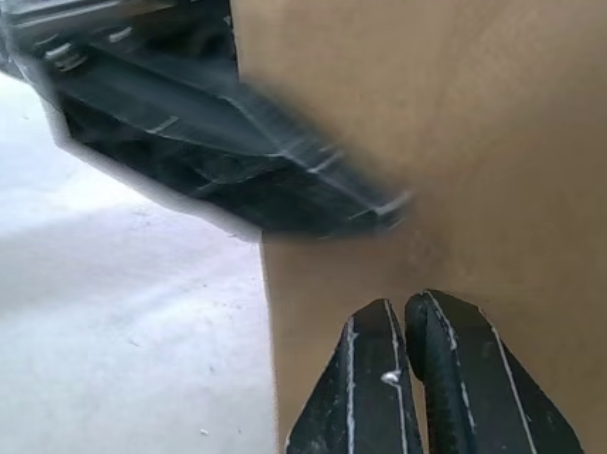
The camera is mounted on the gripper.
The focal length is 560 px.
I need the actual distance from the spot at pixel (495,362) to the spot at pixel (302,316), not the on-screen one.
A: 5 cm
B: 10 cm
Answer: A
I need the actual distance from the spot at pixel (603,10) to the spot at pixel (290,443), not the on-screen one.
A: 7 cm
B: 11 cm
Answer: A
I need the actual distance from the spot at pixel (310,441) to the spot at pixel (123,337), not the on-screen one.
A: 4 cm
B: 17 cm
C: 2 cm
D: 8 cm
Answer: B
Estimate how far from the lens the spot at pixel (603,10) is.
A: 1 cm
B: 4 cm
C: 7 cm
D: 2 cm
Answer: C
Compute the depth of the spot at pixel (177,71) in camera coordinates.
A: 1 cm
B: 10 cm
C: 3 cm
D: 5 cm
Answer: B
